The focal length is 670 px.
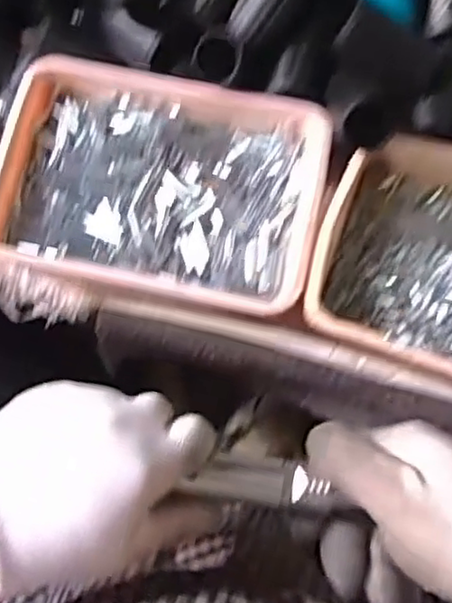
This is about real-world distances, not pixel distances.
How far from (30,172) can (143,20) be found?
121 millimetres

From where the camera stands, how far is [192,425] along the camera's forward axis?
31.2cm

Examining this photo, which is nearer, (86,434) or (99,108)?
(86,434)

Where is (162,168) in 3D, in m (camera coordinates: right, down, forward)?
(-0.043, -0.086, 0.438)

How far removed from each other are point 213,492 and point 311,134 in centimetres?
24.0

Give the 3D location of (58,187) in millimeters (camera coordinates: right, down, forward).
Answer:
(-109, -74, 425)

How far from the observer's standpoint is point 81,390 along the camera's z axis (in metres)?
0.309

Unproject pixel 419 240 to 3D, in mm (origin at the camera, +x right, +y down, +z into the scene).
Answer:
(122, -38, 450)

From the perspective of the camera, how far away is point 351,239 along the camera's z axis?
0.441 meters

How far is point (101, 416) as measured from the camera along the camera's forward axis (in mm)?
291

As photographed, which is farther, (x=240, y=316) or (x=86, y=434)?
(x=240, y=316)

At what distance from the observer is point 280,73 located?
428 millimetres

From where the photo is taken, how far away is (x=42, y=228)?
1.370ft

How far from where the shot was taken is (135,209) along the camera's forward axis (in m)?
0.425

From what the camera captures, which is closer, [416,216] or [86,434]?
[86,434]

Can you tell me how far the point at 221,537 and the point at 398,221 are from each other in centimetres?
23.2

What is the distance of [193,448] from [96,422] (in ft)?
0.156

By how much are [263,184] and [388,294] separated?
4.16 inches

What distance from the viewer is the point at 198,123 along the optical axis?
445 millimetres

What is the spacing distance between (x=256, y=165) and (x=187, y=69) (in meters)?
0.075

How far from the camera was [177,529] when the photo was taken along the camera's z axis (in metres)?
0.312
